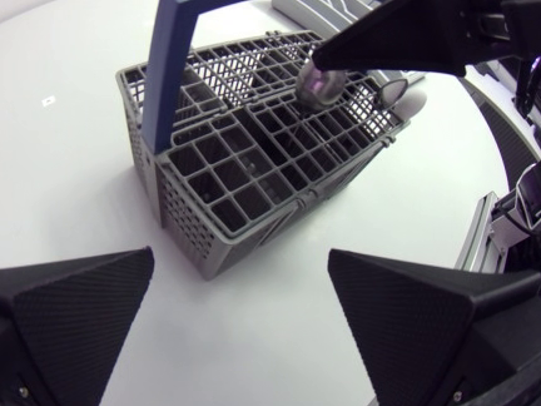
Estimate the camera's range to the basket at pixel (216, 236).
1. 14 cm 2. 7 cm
1
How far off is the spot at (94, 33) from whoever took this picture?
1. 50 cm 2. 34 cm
2
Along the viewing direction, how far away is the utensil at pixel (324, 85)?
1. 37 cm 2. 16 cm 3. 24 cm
2
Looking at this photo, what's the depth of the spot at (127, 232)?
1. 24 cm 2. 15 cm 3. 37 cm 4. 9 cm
1
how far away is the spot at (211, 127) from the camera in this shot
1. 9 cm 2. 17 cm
2
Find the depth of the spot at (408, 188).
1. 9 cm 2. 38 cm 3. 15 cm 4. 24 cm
2
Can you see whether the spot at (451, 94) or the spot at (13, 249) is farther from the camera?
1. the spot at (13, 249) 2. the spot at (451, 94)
2
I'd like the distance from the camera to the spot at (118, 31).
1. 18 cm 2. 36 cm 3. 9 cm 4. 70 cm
2
